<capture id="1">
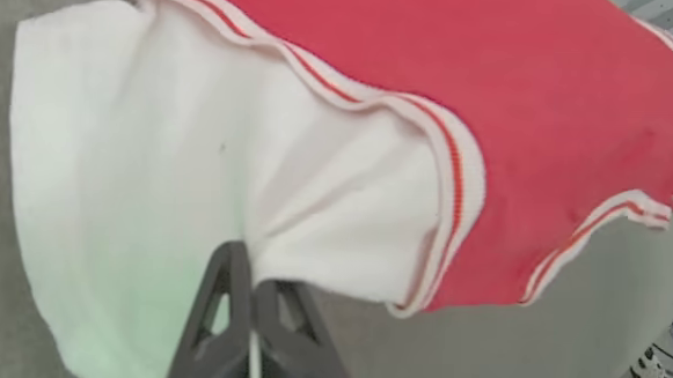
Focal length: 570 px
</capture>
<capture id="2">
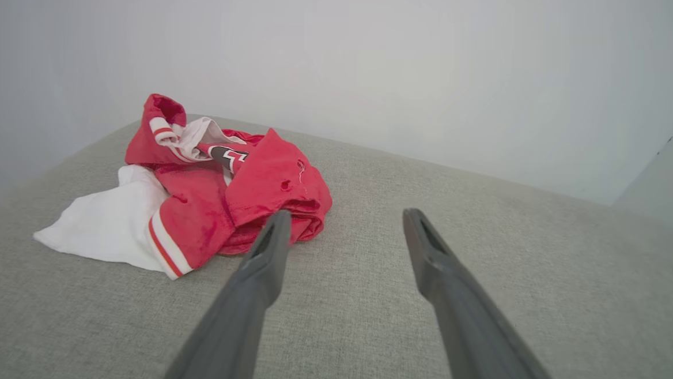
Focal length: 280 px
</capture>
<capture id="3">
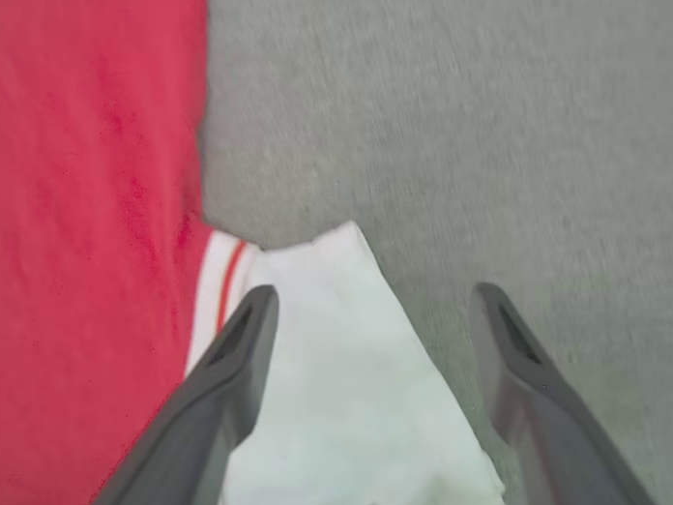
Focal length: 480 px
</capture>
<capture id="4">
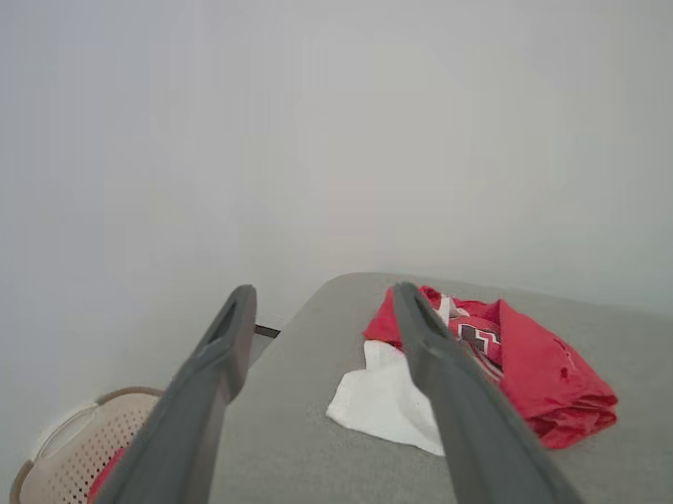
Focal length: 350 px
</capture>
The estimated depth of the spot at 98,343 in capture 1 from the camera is 0.151m.
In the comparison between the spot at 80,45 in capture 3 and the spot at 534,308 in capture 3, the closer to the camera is the spot at 534,308 in capture 3.
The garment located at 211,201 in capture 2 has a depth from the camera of 0.224m.
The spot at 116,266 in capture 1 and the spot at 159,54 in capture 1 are 0.069m apart.
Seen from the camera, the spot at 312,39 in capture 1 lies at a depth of 0.220m.
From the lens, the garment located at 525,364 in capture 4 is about 0.289m away.
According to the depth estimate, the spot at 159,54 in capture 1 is 0.173m from the camera.
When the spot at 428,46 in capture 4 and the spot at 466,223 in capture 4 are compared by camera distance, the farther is the spot at 466,223 in capture 4.
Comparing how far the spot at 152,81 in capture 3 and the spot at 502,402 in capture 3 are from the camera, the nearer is the spot at 502,402 in capture 3.
